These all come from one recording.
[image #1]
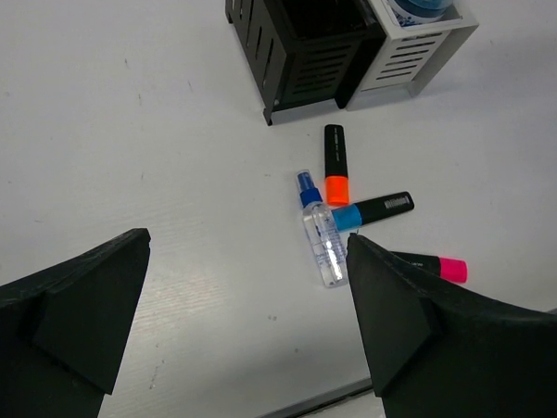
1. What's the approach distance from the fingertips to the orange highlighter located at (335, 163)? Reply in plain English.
Approx. 22.3 cm.
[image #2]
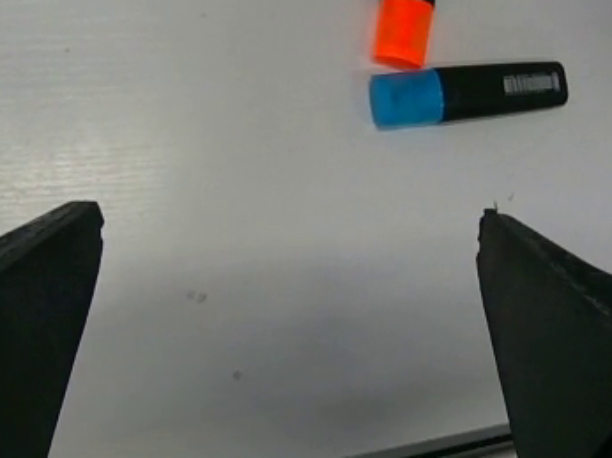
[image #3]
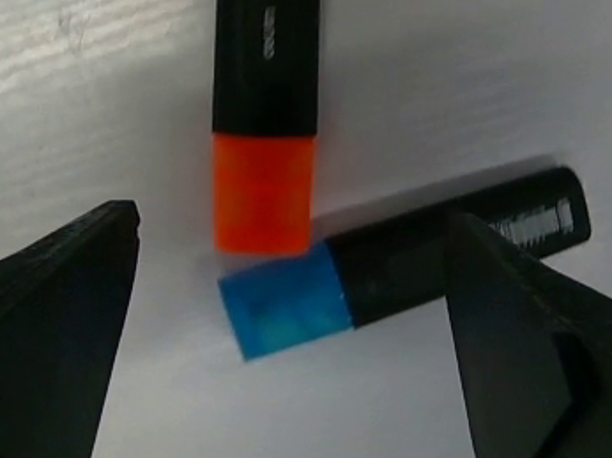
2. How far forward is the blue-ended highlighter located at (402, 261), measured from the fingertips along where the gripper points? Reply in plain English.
Still 1.3 cm.
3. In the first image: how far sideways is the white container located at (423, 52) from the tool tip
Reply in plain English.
I'd say 18.8 cm right.
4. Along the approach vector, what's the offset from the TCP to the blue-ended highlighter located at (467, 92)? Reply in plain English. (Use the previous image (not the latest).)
Roughly 15.3 cm ahead of the tips.
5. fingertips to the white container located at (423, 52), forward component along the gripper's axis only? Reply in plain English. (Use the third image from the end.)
Close to 30.9 cm.
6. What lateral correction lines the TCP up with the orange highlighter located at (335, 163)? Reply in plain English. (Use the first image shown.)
Should be 9.3 cm right.
